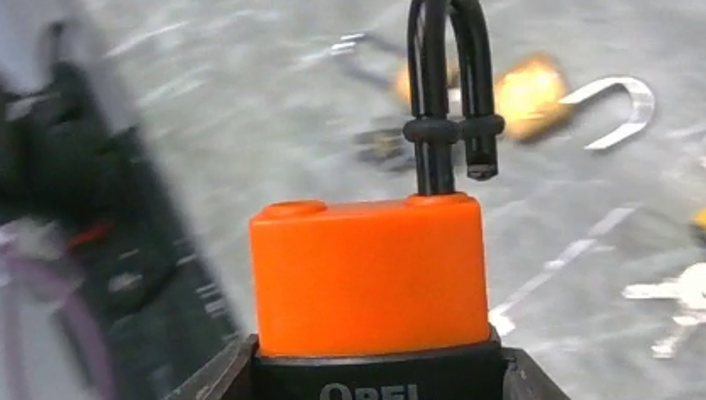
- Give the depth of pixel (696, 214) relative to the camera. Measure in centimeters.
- 31.6 centimeters
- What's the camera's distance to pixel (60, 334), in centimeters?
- 52.6 centimeters
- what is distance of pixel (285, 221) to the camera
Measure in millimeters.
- 130 millimeters
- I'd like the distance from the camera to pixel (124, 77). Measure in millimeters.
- 545 millimeters
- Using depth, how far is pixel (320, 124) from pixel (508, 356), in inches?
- 12.7 inches
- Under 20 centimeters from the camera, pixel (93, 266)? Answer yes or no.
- no
